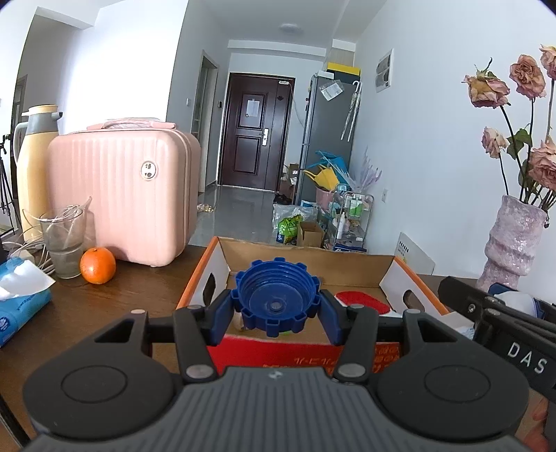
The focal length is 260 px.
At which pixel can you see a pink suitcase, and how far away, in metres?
(121, 194), 0.366 metres

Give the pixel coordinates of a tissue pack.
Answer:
(21, 298)

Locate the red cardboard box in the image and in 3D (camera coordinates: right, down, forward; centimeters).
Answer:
[312,354], at (3.5, 11.7, 22.7)

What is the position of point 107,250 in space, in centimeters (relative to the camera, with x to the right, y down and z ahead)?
(-28.0, 3.0, 36.5)

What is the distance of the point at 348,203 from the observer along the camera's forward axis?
189.6cm

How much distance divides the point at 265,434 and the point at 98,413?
0.036 meters

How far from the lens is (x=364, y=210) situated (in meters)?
1.939

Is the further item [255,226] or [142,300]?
[255,226]

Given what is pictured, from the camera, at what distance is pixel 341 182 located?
8.070 feet

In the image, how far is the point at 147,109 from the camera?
7.386ft

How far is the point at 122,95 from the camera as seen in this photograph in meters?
2.176

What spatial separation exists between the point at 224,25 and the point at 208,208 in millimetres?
2836

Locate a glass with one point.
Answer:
(64,239)

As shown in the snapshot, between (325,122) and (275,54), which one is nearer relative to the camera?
(325,122)

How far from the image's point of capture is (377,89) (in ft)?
6.425

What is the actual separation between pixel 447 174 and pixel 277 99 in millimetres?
3882

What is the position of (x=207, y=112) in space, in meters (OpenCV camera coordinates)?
(-1.060, -1.837, 3.603)

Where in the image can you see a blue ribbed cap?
(276, 296)

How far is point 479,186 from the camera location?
76.4 centimetres

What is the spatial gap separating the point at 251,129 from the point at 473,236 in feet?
13.877

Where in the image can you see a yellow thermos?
(35, 167)

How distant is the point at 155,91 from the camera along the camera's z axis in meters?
2.184

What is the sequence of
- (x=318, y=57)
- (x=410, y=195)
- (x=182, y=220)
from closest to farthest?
1. (x=182, y=220)
2. (x=410, y=195)
3. (x=318, y=57)
